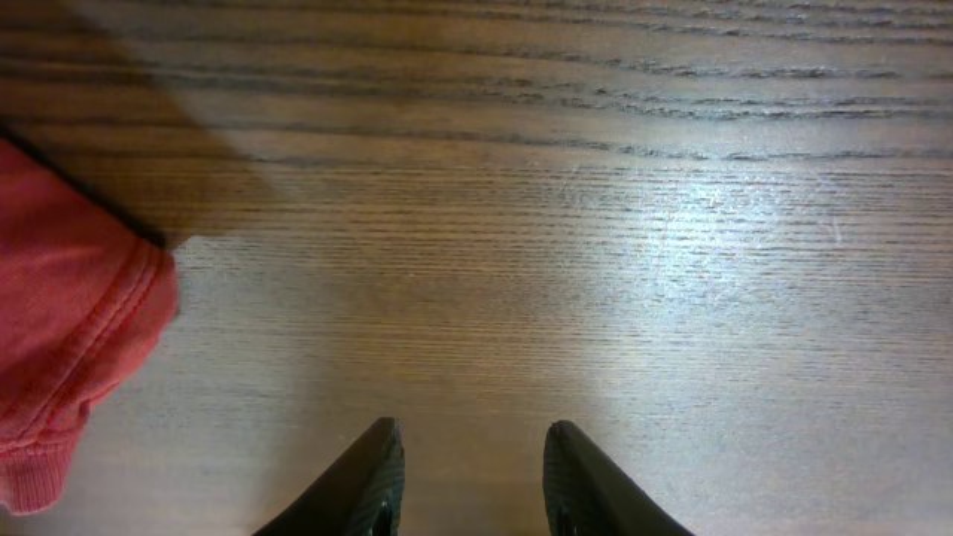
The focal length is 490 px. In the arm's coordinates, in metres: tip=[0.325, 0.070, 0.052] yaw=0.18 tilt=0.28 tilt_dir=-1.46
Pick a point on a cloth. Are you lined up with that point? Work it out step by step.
Cloth: at (87, 277)
Spot straight below the gripper: (477, 248)
Gap right in the picture ≈ -0.101 m
Gap up in the picture ≈ 0.005 m (measured parallel to the ground, though from here the point appears below the landing spot)
Picture right, in the arm's axes = (cos(yaw), sin(yaw)) = (cos(0.18), sin(0.18)) = (0.984, 0.179)
Picture up, in the arm's axes = (-sin(yaw), cos(yaw)) = (-0.179, 0.984)
Move = gap right · picture right + gap up · picture up = -0.101 · (0.984, 0.179) + 0.005 · (-0.179, 0.984) = (-0.100, -0.013) m
Target = tip + move = (0.325, 0.070) + (-0.100, -0.013) = (0.225, 0.057) m
Distance to move = √((-0.100)² + (-0.013)²) = 0.101 m
Lined up (within 0.02 m)? 0.101 ≥ 0.02, so no
